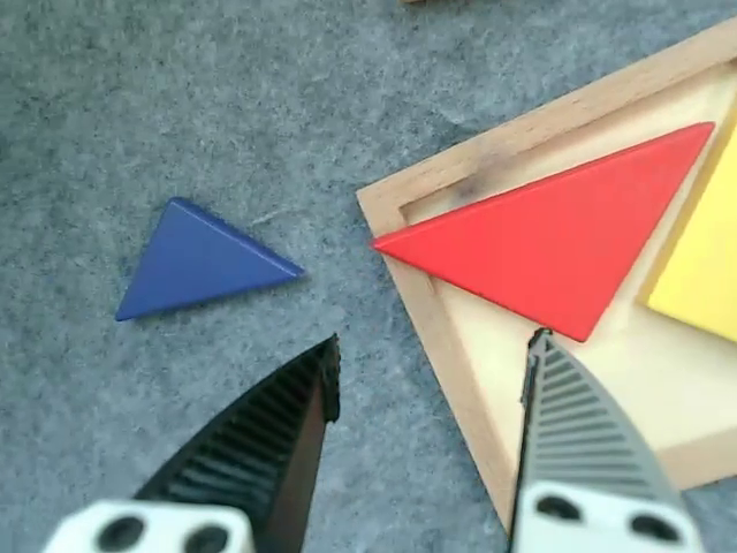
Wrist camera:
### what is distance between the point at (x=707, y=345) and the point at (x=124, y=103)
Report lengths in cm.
roughly 19.5 centimeters

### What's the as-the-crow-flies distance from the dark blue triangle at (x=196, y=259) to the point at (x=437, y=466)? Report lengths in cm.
roughly 10.3 centimeters

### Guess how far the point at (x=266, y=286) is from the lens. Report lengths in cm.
roughly 16.3 centimeters

